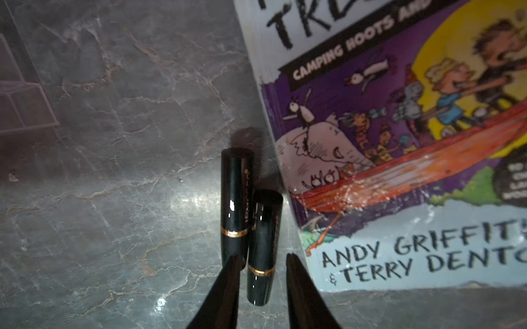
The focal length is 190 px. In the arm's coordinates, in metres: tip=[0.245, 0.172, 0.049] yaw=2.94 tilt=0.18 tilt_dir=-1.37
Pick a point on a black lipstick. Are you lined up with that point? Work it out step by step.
Black lipstick: pixel (268, 199)
Going straight down, the gripper lands at: (264, 234)
Gap right in the picture: about 0.002 m
Gap up in the picture: about 0.020 m
Picture right, in the arm's axes = (cos(yaw), sin(yaw)) = (cos(2.94), sin(2.94)) = (-0.980, 0.200)
Picture up, in the arm's axes = (-sin(yaw), cos(yaw)) = (-0.200, -0.980)
Move = gap right * picture right + gap up * picture up = 0.002 * (-0.980, 0.200) + 0.020 * (-0.200, -0.980) = (-0.006, -0.019) m
New position = tip + move = (0.245, 0.172) + (-0.006, -0.019) = (0.239, 0.153) m
Distance to move = sqrt((-0.006)^2 + (-0.019)^2) = 0.01992 m
Lined up (within 0.02 m)? 0.01992 < 0.02, so yes
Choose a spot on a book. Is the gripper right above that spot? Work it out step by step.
Book: pixel (392, 85)
Going straight down, the gripper lands at: (264, 234)
Gap right in the picture: about 0.056 m
Gap up in the picture: about 0.082 m
Picture right, in the arm's axes = (cos(yaw), sin(yaw)) = (cos(2.94), sin(2.94)) = (-0.980, 0.200)
Picture up, in the arm's axes = (-sin(yaw), cos(yaw)) = (-0.200, -0.980)
Move = gap right * picture right + gap up * picture up = 0.056 * (-0.980, 0.200) + 0.082 * (-0.200, -0.980) = (-0.071, -0.069) m
New position = tip + move = (0.245, 0.172) + (-0.071, -0.069) = (0.174, 0.103) m
Distance to move = sqrt((-0.071)^2 + (-0.069)^2) = 0.099 m
Lined up (within 0.02 m)? 0.099 >= 0.02, so no
